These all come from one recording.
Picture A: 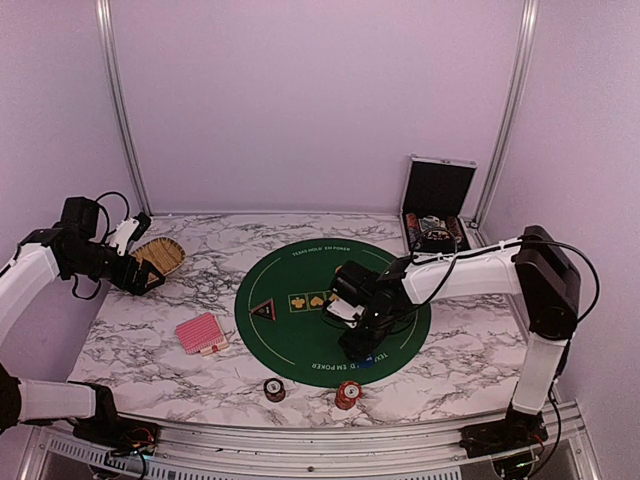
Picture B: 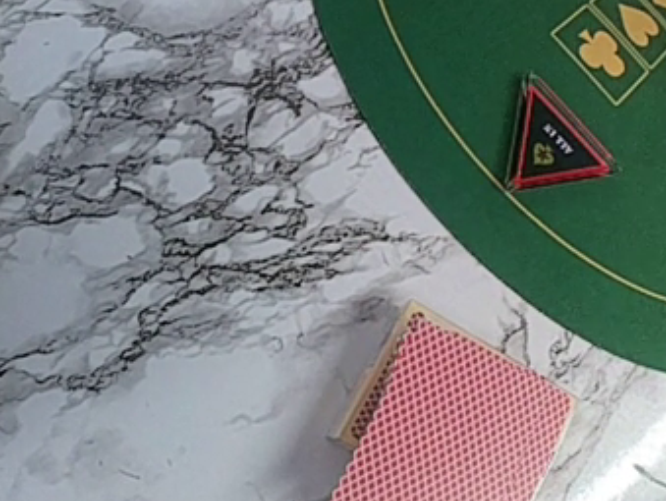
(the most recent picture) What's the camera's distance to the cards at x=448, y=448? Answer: 245 millimeters
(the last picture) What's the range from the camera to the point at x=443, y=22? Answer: 340 millimeters
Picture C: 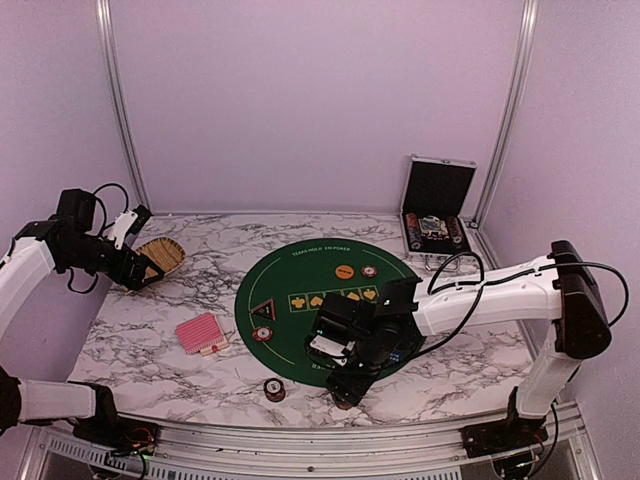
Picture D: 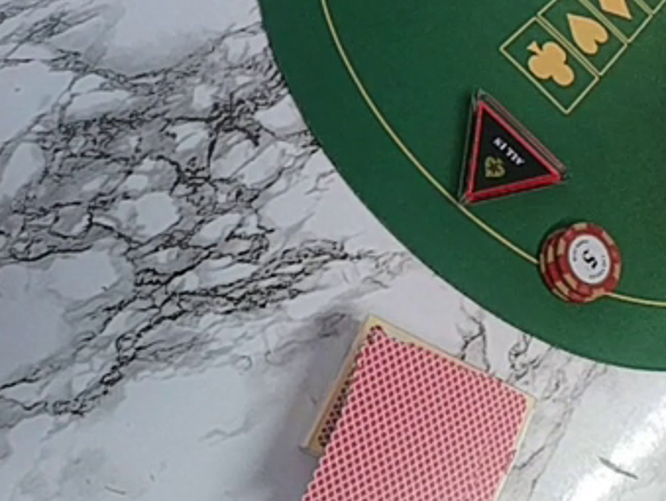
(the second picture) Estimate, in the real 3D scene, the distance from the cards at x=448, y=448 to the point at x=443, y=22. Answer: 219 millimeters
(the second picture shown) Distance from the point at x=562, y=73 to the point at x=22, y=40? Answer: 288 millimeters
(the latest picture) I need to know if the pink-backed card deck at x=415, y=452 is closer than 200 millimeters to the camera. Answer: no
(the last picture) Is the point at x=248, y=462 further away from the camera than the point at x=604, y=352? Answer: no
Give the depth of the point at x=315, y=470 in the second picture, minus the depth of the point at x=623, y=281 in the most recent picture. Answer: -78 millimeters
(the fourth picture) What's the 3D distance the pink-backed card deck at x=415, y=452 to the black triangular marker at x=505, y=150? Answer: 170 millimeters
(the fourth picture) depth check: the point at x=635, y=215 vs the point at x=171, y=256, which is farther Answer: the point at x=635, y=215
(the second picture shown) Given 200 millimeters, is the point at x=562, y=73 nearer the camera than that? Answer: no
